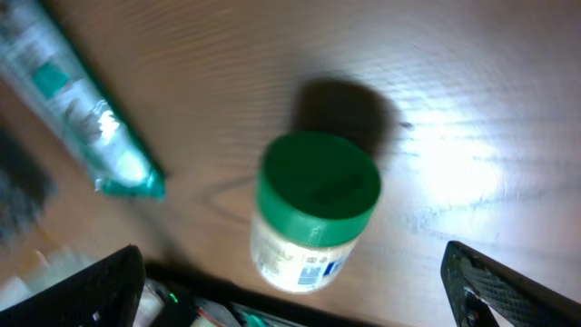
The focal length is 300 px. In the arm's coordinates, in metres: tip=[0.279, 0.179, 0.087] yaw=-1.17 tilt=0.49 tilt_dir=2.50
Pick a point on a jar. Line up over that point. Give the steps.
Jar: pixel (320, 181)
Spot straight below the gripper: (363, 124)
Gap right in the image ≈ -0.008 m
Gap up in the image ≈ -0.009 m
Image right, in the arm's axes = (cos(yaw), sin(yaw)) = (cos(-1.17), sin(-1.17)) = (0.390, -0.921)
Image up, in the arm's axes = (-sin(yaw), cos(yaw)) = (0.921, 0.390)
Move = gap right × image right + gap up × image up = -0.008 × (0.390, -0.921) + (-0.009) × (0.921, 0.390) = (-0.011, 0.004) m
Target = tip + move = (0.279, 0.179) + (-0.011, 0.004) = (0.268, 0.183) m
Distance to move = √((-0.011)² + 0.004²) = 0.012 m
Already lined up (within 0.02 m)? 0.012 < 0.02, so yes
